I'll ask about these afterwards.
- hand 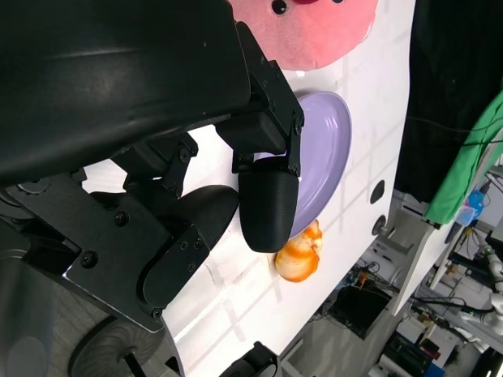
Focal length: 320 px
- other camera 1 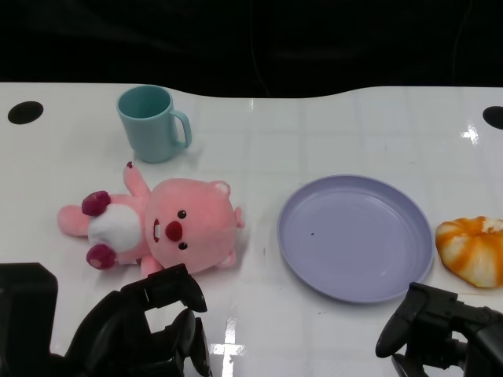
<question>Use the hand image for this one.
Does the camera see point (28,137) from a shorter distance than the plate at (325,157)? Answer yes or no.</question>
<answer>yes</answer>
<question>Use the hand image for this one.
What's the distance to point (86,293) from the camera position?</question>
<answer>~7.7 cm</answer>
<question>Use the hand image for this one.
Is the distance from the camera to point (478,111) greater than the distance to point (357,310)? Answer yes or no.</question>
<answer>no</answer>
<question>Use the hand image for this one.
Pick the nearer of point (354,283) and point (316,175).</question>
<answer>point (316,175)</answer>
